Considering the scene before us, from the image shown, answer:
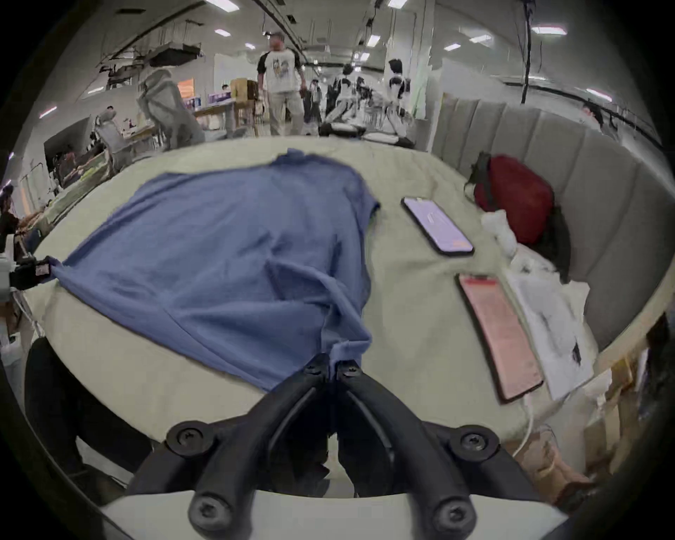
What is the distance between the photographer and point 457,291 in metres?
0.210

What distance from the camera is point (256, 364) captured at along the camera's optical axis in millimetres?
126

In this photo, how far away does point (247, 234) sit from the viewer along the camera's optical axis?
0.746 feet

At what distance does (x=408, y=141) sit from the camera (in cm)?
228.3

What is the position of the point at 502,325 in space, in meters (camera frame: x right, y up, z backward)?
(0.186, -0.062, -0.169)

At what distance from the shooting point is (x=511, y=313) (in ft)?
0.596

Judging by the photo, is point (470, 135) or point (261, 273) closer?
point (261, 273)

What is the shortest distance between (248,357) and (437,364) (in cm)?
15.4

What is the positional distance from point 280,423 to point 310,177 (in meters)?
0.372

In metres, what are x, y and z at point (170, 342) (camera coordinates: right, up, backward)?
(-0.142, -0.062, -0.124)

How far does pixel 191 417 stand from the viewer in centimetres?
9.7

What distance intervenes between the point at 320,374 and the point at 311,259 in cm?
12.6

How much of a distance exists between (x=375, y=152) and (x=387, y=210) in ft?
1.561

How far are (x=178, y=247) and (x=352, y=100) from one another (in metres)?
3.731

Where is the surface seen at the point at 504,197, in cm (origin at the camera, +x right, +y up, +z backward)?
(37.4, 16.3, -32.8)

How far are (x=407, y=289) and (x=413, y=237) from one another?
0.107 metres

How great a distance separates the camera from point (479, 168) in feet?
1.268

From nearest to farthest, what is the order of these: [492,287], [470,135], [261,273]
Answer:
[261,273], [492,287], [470,135]

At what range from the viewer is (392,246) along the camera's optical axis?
25.8 centimetres

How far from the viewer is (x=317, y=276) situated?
163 mm

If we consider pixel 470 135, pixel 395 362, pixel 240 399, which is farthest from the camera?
pixel 470 135

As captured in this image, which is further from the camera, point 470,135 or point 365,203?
point 470,135

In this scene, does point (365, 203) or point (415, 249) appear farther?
point (365, 203)
